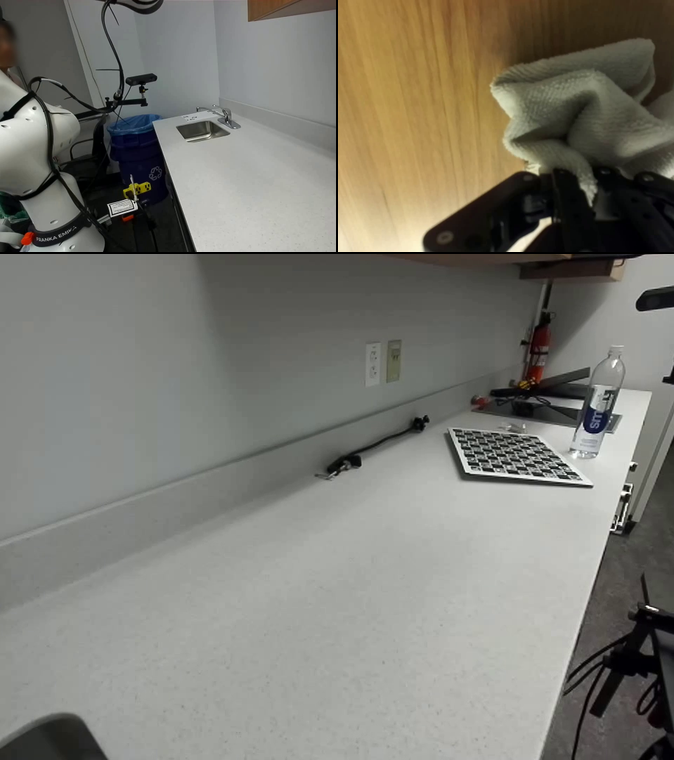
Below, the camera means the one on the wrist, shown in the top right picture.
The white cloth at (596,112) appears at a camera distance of 130mm.
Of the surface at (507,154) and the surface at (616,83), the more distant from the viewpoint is the surface at (507,154).
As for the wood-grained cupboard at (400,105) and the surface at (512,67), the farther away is the wood-grained cupboard at (400,105).
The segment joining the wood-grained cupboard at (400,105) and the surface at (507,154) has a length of 77mm.
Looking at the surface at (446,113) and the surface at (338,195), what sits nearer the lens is the surface at (446,113).
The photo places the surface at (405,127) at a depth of 178mm.
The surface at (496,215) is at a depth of 97mm.
